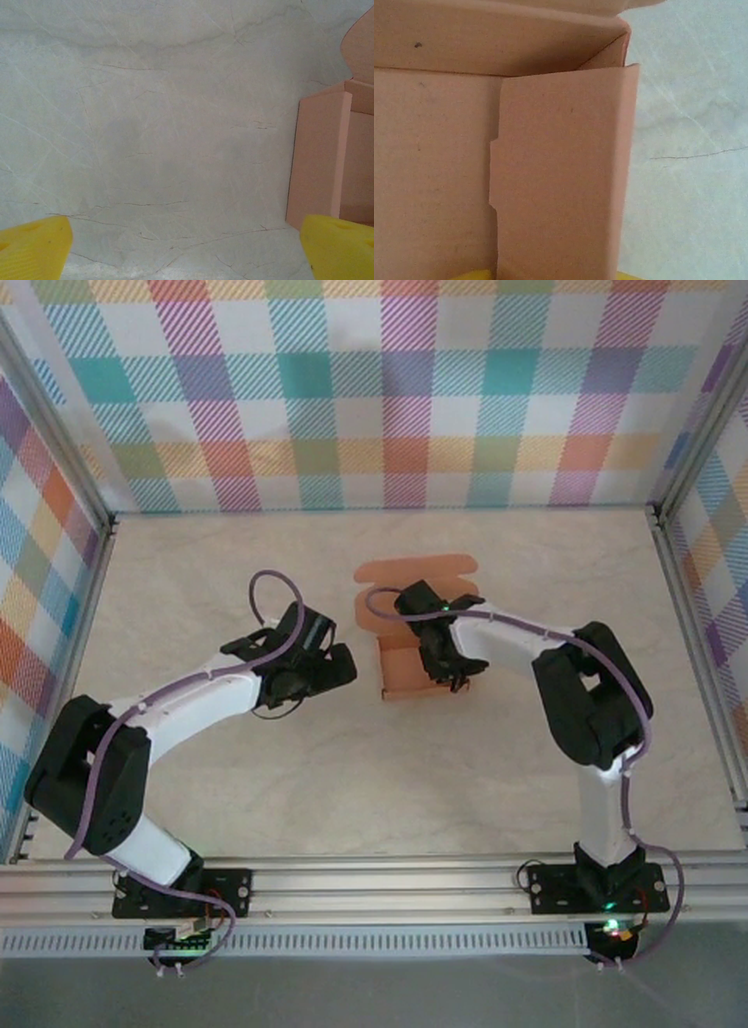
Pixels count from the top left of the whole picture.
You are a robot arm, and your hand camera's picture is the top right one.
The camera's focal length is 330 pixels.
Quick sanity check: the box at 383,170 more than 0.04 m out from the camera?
yes
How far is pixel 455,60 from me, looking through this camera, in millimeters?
82 mm
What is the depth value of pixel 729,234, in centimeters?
13.1 cm
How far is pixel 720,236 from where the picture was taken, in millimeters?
130 mm
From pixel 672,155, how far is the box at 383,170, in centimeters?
9.3 cm
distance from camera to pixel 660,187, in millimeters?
118 mm
